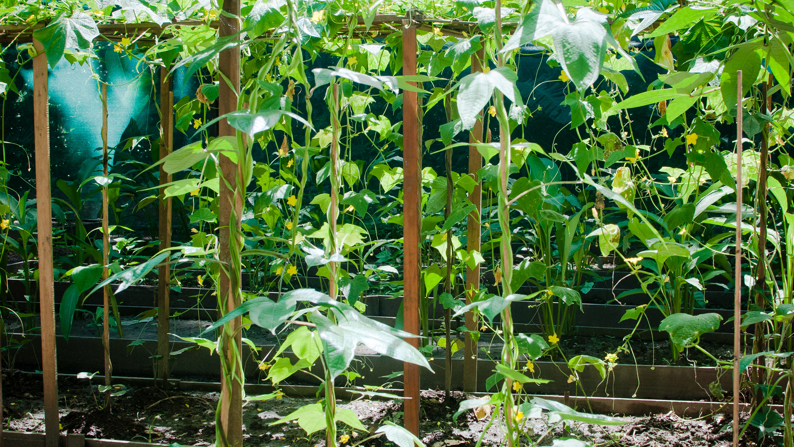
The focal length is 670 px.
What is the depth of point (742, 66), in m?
2.41
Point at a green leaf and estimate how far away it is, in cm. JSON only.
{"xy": [576, 414], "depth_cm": 199.4}
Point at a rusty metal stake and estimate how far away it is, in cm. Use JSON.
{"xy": [412, 223], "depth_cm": 304.5}
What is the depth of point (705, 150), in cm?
355.7
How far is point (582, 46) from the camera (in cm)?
163.5
